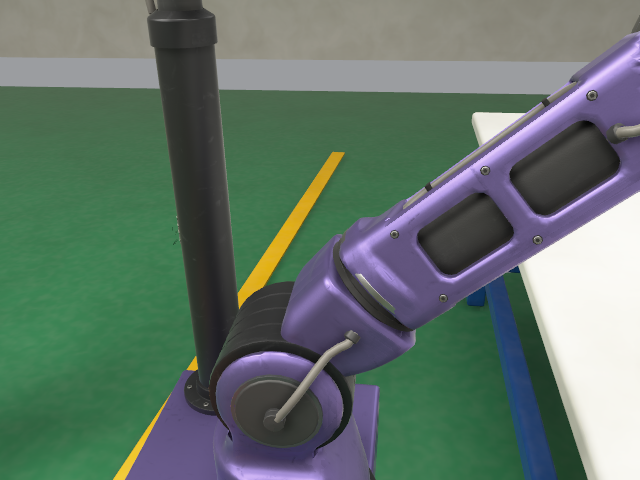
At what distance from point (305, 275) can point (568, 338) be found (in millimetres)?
643

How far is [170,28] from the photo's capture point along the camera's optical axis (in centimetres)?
48.3

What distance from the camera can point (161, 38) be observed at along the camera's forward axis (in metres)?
0.49

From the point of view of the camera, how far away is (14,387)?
2.02 metres

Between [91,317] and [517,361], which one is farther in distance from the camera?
[91,317]

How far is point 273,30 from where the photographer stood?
24.891 ft

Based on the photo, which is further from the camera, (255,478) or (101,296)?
(101,296)

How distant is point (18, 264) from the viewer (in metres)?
2.82

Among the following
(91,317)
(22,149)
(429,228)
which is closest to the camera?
(429,228)

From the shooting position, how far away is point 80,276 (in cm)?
270.3

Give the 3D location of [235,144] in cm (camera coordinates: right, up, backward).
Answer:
(-63.8, 72.2, -446.2)

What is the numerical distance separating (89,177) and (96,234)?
3.036 ft

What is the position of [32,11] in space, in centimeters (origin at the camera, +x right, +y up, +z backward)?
(-385.2, 306.2, -791.3)

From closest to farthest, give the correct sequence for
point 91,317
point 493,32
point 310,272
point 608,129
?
point 608,129
point 310,272
point 91,317
point 493,32

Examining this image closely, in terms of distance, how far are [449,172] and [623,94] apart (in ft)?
0.43

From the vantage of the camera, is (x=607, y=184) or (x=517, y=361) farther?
(x=517, y=361)

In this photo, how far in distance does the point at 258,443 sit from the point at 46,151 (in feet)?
14.69

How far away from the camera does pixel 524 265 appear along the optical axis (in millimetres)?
1164

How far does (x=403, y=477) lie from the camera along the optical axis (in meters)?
1.66

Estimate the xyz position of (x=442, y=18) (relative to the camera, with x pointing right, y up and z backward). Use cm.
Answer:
(150.2, 271.7, -724.3)

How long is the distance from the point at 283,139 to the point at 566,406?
390.7 centimetres

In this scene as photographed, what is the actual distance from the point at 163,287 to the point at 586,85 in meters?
2.44

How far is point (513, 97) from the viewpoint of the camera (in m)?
5.66
